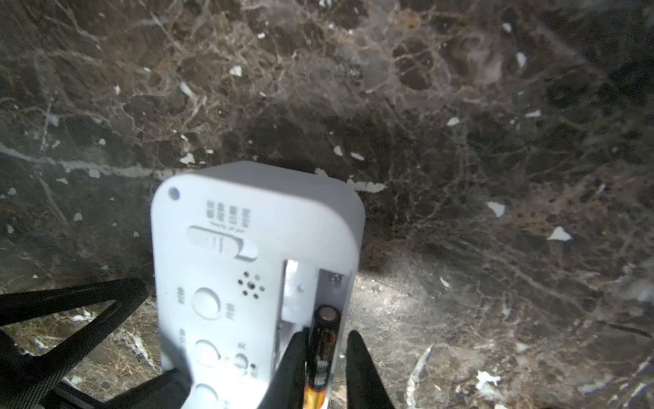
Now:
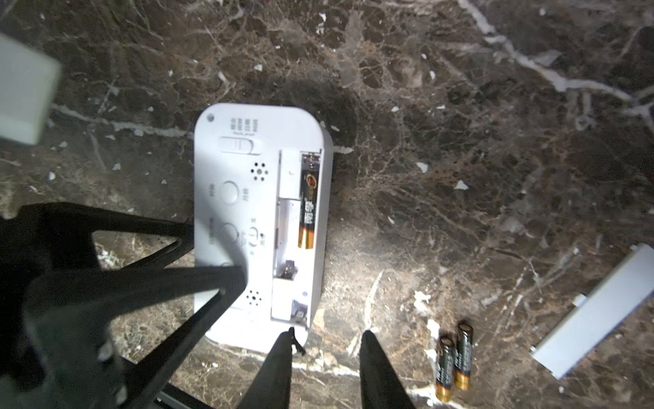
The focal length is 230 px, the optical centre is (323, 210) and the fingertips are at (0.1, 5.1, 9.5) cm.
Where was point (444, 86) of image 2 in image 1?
[542, 78]
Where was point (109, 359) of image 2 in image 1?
out of view
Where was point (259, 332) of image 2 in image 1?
out of view
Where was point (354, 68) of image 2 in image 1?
[384, 59]
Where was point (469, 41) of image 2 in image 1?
out of view
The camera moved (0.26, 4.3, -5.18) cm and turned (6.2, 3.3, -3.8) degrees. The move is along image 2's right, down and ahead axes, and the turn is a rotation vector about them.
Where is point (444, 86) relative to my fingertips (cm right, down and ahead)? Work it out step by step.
Same point in image 1: (542, 78)
Lens distortion: small
With the camera's turn undone = (542, 78) rotated by (-6.2, -3.3, 3.8) degrees = (515, 127)
Parallax in x = 515 - 444 = 71 px
Pixels from centre = 515 - 323 = 192 px
Depth = (focal length * move right - pixels from centre * move ahead) / parallax = (230 * 0.26 - 192 * (-5.18)) / 71 = (59.8 - (-994.56)) / 71 = 1054.36 / 71 = 14.9 cm
Right of the camera: about 7.9 cm
Down from the camera: about -7.5 cm
From the fingertips = (right, down, depth) - fingertips = (7.9, -7.5, 14.9) - (0.1, 5.1, 9.5) = (7.8, -12.6, 5.4) cm
Would the fingertips close on that exact spot? no
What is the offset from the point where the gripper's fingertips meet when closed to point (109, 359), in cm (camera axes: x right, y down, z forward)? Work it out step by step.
Same point in image 1: out of view, so can't triangulate
Estimated depth: about 8.2 cm
Right of the camera: about -7.7 cm
Down from the camera: about 5.0 cm
From the fingertips = (right, down, depth) - fingertips = (-7.7, 5.0, 8.2) - (0.1, 5.1, 9.5) = (-7.8, -0.1, -1.3) cm
Would the fingertips close on that exact spot? no
